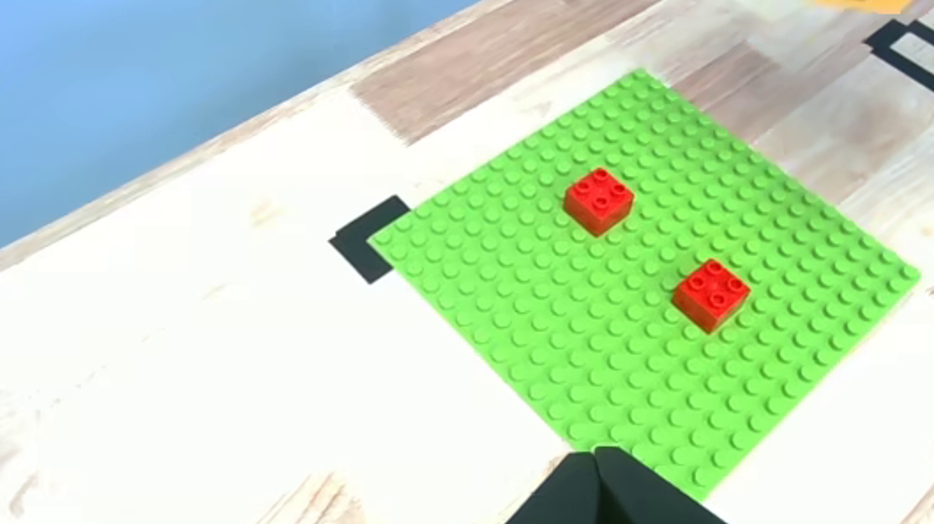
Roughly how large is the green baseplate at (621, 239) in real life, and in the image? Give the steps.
Real size ≈ 25.5 cm
Edges: (520, 142), (794, 407)
Apparent size = √((794 − 520)² + (407 − 142)²) = 381 px
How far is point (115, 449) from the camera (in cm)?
36.5
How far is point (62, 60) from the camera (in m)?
0.819
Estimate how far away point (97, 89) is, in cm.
87.1
